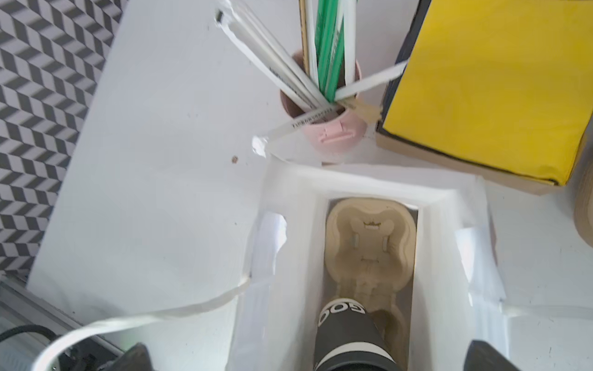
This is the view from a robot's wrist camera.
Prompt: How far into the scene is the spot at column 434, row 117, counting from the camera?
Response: 37.1 centimetres

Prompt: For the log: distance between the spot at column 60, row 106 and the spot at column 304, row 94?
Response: 51.9 centimetres

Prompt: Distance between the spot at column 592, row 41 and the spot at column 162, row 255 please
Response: 60.3 centimetres

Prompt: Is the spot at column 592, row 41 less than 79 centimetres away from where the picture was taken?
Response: yes

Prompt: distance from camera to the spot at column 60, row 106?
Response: 59.1 centimetres

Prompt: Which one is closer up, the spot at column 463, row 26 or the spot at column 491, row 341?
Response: the spot at column 491, row 341

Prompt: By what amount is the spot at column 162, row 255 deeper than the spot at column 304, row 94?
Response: 12.9 centimetres

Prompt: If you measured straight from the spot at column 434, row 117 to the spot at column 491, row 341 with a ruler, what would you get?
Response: 27.7 centimetres

